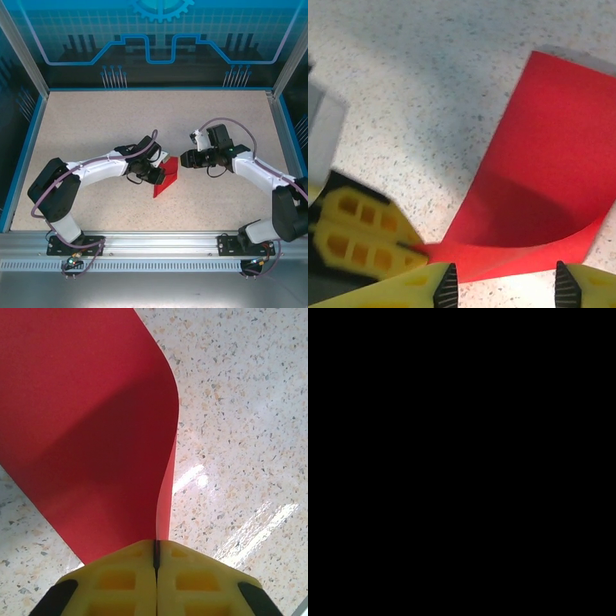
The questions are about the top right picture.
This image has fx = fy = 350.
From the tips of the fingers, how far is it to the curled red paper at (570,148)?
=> 12.3 cm
